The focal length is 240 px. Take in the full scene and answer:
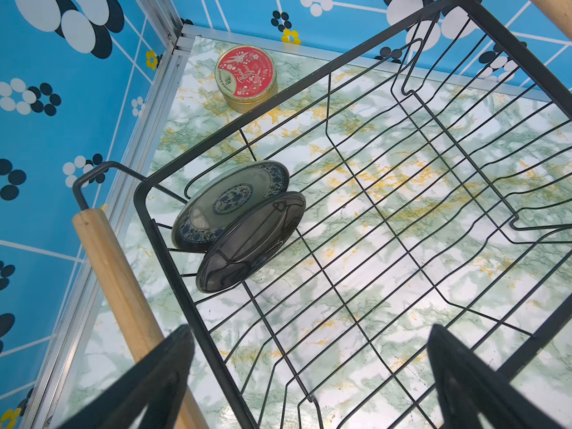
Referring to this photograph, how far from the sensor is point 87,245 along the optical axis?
182 millimetres

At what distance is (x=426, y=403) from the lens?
0.075 m

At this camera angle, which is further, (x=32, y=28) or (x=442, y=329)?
(x=32, y=28)

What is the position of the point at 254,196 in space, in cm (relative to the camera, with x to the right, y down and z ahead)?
(-4.0, -2.4, 32.2)

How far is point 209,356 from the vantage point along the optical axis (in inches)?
8.22

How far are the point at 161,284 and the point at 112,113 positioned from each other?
27.9cm

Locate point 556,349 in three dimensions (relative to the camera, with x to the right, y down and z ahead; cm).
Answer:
(38.5, 18.2, 31.6)

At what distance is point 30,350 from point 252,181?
1.296ft

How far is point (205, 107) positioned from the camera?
0.421 meters

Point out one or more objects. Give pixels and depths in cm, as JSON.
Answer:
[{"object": "wooden handle", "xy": [114, 278], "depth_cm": 17.6}, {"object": "red-lidded tin", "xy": [246, 75], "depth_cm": 38.4}, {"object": "dark plate", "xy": [251, 241], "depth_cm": 30.0}, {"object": "blue-patterned plate", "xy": [225, 204], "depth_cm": 30.1}]

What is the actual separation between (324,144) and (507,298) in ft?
1.157

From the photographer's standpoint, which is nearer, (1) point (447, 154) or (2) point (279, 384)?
(2) point (279, 384)

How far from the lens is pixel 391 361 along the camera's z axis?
13.00 inches

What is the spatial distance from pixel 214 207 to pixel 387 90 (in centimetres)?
35.2

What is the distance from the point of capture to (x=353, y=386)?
1.080ft

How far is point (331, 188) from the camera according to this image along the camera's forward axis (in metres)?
0.378

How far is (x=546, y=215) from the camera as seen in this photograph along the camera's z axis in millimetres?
349

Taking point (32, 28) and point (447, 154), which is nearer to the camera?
point (32, 28)
